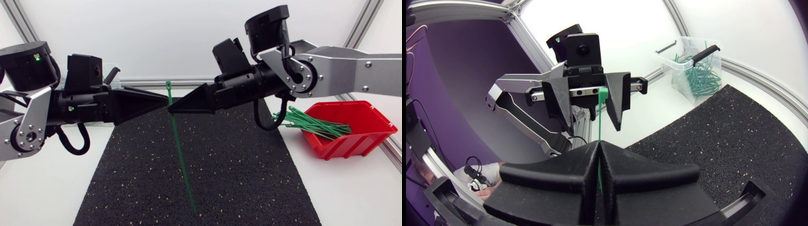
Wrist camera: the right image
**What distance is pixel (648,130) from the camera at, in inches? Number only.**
18.7

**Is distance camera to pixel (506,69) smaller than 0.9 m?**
No

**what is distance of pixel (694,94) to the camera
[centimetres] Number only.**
39.4

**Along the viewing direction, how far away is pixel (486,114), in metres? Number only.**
1.088

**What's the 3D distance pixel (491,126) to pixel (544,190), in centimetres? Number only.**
150.8

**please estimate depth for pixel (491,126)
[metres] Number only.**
1.094

